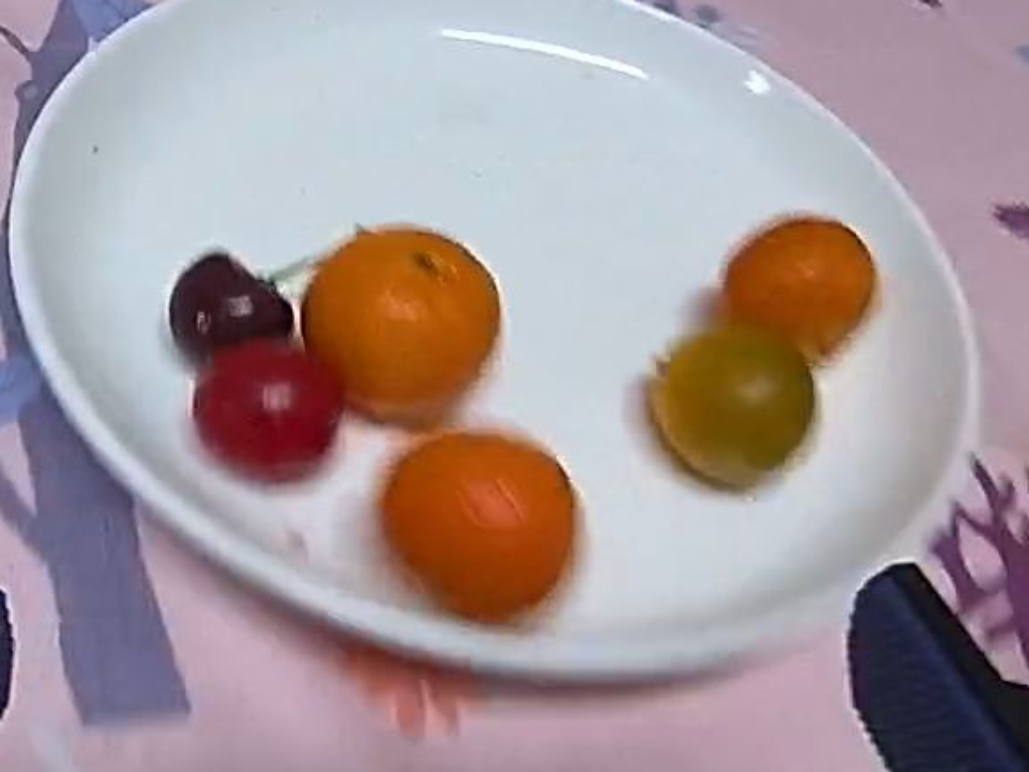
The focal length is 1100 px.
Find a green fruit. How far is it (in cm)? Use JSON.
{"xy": [733, 402], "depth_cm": 23.9}
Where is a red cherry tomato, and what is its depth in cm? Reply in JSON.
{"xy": [268, 402], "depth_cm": 21.9}
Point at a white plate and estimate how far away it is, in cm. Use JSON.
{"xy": [566, 129], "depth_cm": 34.7}
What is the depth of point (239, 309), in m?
0.238
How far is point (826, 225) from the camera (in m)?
0.268
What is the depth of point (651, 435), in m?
0.264
